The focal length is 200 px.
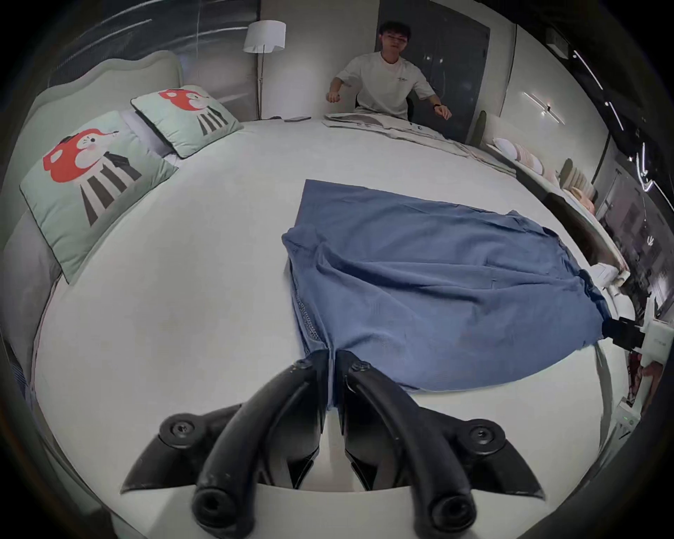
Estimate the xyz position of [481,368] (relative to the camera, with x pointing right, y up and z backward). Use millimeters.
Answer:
(141, -97, -146)

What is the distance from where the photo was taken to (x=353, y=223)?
0.26 m

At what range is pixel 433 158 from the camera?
1.803ft

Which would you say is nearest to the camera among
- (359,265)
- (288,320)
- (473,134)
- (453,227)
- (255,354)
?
(255,354)

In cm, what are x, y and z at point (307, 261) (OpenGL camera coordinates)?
(-3.1, 0.8, -20.7)

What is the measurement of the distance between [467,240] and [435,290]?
137mm

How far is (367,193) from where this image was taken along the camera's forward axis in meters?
0.32

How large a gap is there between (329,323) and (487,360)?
0.540 ft

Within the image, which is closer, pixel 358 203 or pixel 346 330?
pixel 346 330

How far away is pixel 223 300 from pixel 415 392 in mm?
198

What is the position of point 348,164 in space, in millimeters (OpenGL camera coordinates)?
(25, 239, -413)

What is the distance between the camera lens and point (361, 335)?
159mm

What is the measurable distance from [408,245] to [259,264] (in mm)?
181

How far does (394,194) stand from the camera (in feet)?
1.07

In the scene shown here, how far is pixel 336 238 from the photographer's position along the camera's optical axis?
24.1 centimetres

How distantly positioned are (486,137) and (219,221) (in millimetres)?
3066

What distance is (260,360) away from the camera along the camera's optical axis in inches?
5.78

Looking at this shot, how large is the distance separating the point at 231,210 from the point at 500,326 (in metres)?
0.39

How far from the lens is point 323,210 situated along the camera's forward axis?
0.912 ft

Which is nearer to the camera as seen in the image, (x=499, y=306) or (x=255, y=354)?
(x=255, y=354)

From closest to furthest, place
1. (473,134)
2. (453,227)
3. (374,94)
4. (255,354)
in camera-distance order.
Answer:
(255,354) → (453,227) → (374,94) → (473,134)

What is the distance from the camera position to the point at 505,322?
171 mm

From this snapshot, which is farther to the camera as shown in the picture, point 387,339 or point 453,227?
point 453,227
